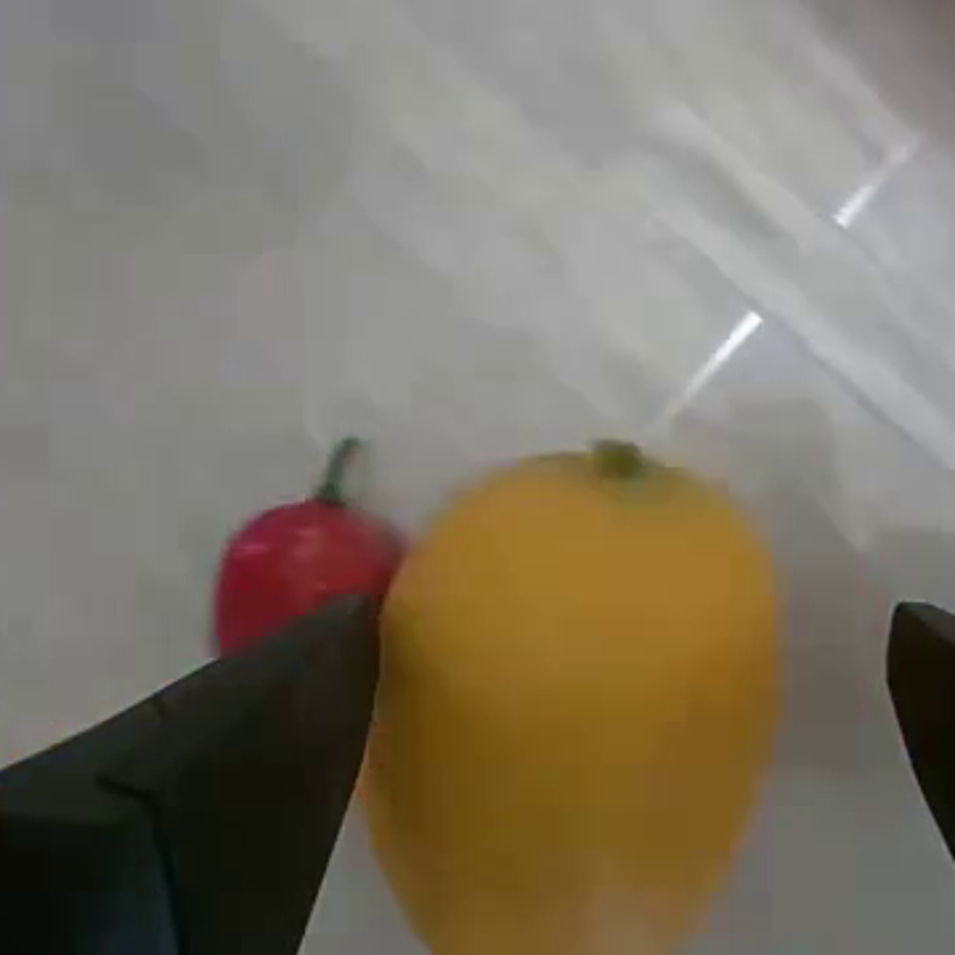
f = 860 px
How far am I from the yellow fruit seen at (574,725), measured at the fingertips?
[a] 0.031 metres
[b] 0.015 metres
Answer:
b
